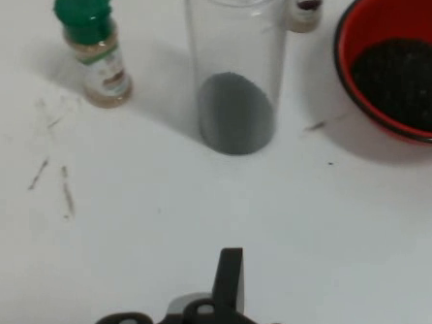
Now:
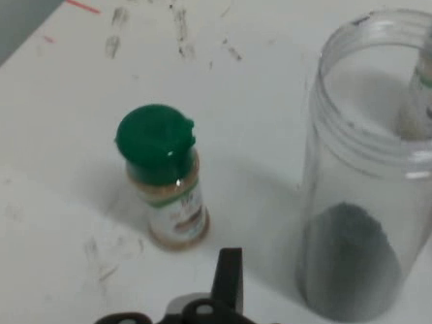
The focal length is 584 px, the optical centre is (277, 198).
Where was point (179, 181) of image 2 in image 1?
[102, 43]
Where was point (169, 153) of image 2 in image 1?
[92, 18]
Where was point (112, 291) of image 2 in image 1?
[58, 135]
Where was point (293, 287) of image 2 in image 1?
[195, 132]
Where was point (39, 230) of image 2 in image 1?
out of view
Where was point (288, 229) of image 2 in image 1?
[193, 92]
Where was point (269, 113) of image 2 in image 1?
[180, 3]
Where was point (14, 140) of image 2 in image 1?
out of view
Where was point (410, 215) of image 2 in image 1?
[250, 50]
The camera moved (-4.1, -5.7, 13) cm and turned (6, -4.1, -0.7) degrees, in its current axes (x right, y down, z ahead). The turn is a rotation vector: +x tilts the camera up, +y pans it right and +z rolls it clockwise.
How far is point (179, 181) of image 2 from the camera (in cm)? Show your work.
In image 1: (102, 43)
Lens distortion: small
Corrected for the turn = (102, 43) rotated by (-6, 4.1, 0.7) degrees = (151, 107)
Disparity in y = 107 - 181 = -74 px
Pixels from centre = 107 - 198 = -91 px
Depth = (focal length * move down - pixels from centre * move ahead) / disparity = (584 * (-5.7) - (-91) * 13) / (-74) = (-3328.8 - (-1183)) / (-74) = -2145.8 / (-74) = 29.0 cm
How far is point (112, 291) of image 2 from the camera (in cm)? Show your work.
In image 1: (58, 135)
Lens distortion: small
Corrected for the turn = (58, 135) rotated by (-6, 4.1, 0.7) degrees = (106, 195)
Disparity in y = 195 - 291 = -96 px
Pixels from centre = 195 - 198 = -3 px
Depth = (focal length * move down - pixels from centre * move ahead) / disparity = (584 * (-5.7) - (-3) * 13) / (-96) = (-3328.8 - (-39)) / (-96) = -3289.8 / (-96) = 34.3 cm
